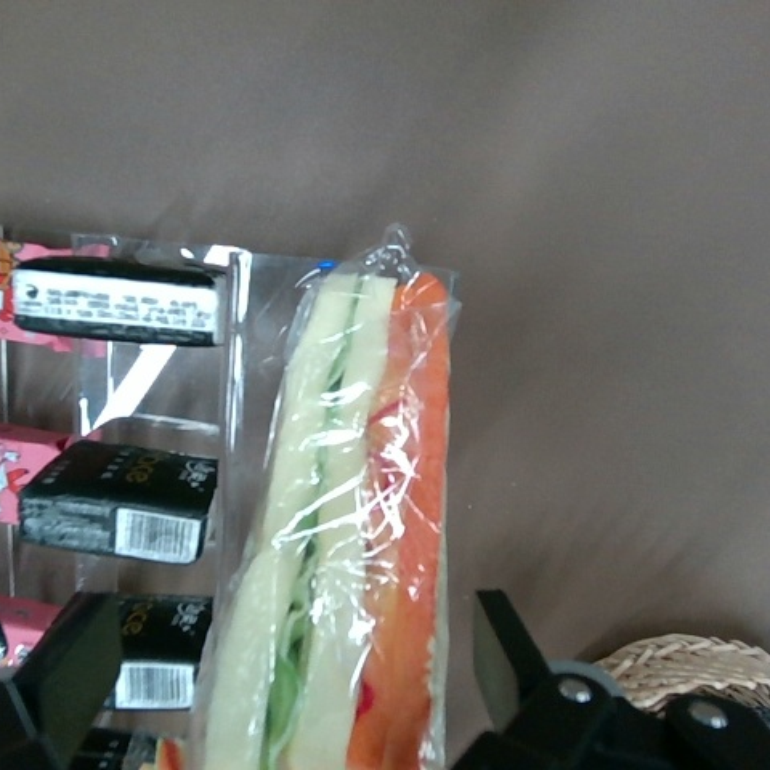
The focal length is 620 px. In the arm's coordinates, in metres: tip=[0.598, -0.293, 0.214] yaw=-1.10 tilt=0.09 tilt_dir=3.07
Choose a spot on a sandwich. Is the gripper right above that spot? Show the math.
Sandwich: at (344, 546)
Where the gripper would land: (301, 598)
Gap right in the image ≈ 0.010 m
Gap up in the image ≈ 0.014 m
Image right, in the arm's axes = (cos(yaw), sin(yaw)) = (cos(-1.10), sin(-1.10)) = (0.454, -0.891)
Image up, in the arm's axes = (-sin(yaw), cos(yaw)) = (0.891, 0.454)
Move = gap right × image right + gap up × image up = 0.010 × (0.454, -0.891) + 0.014 × (0.891, 0.454) = (0.017, -0.003) m
Target = tip + move = (0.598, -0.293) + (0.017, -0.003) = (0.615, -0.296) m
Length of the move = √(0.017² + (-0.003)²) = 0.017 m
Lined up (within 0.02 m)? 0.017 < 0.02, so yes
